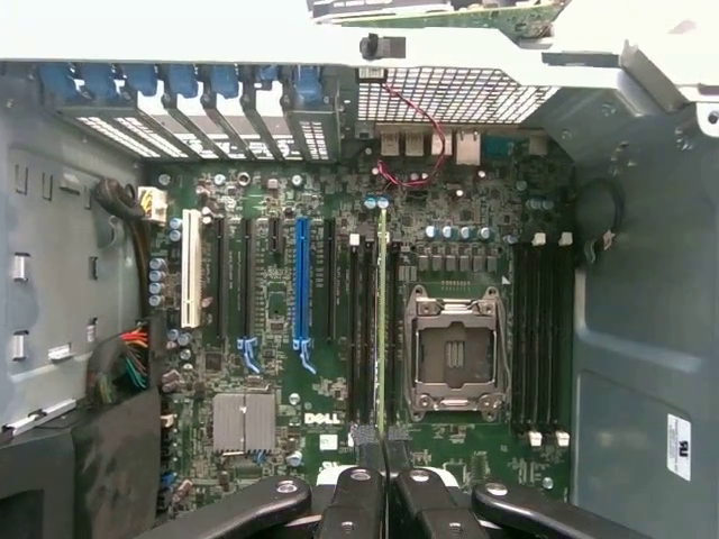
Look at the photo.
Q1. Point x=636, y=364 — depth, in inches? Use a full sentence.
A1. The camera is separated from point x=636, y=364 by 10.5 in.

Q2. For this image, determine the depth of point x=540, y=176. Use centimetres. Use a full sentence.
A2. Point x=540, y=176 appears at a camera distance of 34.1 cm.

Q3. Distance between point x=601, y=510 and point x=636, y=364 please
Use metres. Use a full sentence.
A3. The Euclidean distance from point x=601, y=510 to point x=636, y=364 measures 0.113 m.

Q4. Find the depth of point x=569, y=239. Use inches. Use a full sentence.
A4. From the lens, point x=569, y=239 is about 12.7 in away.

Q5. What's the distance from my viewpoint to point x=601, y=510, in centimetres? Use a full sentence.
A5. The depth of point x=601, y=510 is 30.1 cm.

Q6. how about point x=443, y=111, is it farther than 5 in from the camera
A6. yes

